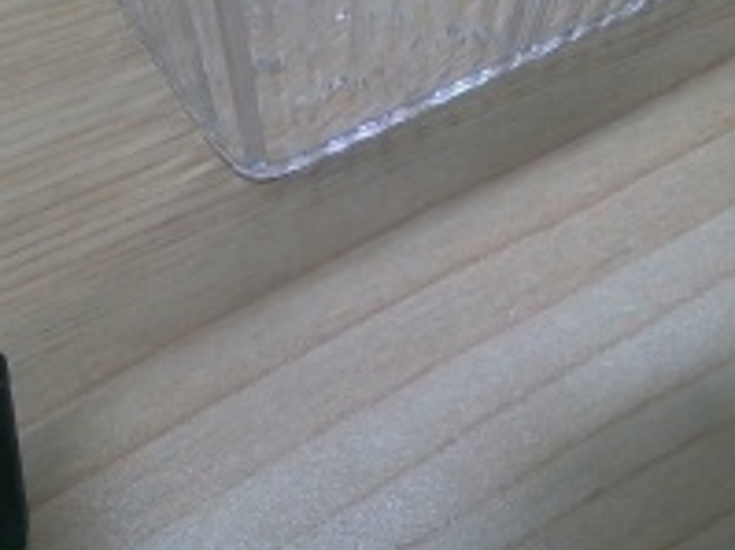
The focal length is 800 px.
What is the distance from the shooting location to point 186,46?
0.103 metres

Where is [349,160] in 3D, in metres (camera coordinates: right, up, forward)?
(-0.003, 0.017, 0.125)

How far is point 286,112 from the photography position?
11.1 centimetres

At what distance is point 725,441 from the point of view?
0.342ft

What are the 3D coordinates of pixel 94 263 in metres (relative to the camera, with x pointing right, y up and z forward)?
(-0.040, 0.002, 0.115)

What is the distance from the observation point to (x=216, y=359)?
10.8cm

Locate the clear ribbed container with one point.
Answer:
[411, 5]

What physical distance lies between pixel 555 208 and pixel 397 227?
2.4 cm

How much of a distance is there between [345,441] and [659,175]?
64 mm

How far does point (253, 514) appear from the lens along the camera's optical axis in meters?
0.097

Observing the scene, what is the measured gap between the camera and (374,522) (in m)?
0.097

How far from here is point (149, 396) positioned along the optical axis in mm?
105

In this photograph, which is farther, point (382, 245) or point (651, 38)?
point (651, 38)

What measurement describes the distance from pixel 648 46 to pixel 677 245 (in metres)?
0.039

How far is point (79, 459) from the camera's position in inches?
3.94
